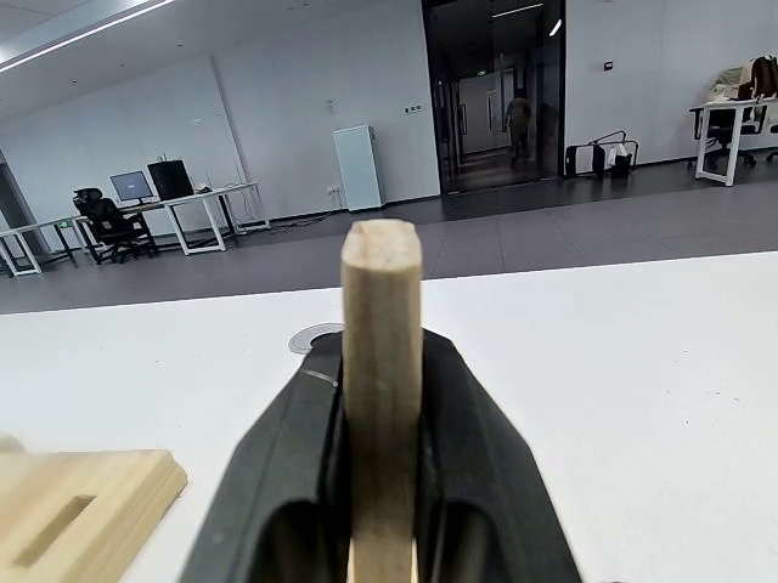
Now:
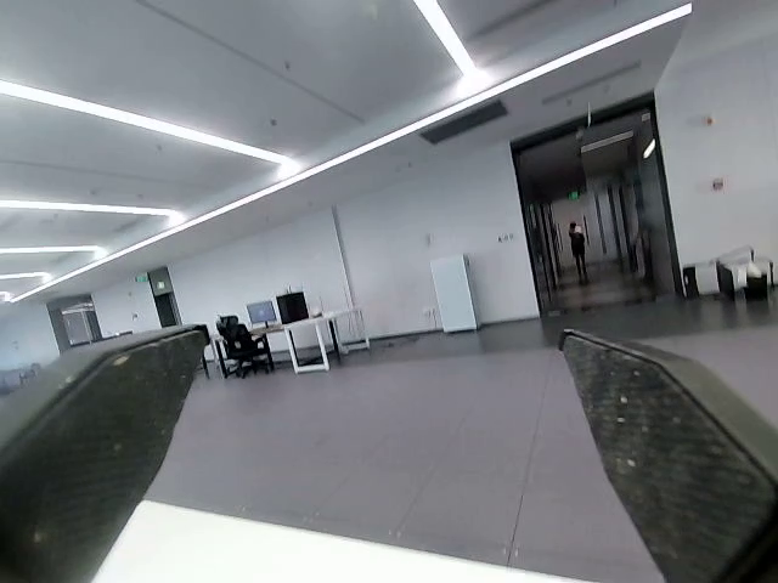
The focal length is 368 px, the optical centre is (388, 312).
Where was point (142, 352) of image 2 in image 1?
on the gripper
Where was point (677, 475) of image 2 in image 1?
on the gripper
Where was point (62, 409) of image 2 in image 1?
out of view
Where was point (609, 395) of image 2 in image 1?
on the gripper
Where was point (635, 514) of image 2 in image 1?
on the gripper
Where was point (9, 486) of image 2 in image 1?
out of view
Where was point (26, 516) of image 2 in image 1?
on the gripper
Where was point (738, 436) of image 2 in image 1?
on the gripper
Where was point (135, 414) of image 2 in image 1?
on the gripper
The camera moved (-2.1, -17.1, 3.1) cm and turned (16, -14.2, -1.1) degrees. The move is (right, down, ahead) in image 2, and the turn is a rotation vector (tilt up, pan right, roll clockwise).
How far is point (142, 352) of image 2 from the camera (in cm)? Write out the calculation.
Same point in image 1: it moves with the camera, so can't triangulate
Depth ≈ 7.7 cm
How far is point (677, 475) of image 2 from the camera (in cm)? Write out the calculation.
Same point in image 1: it moves with the camera, so can't triangulate
Depth ≈ 6.6 cm
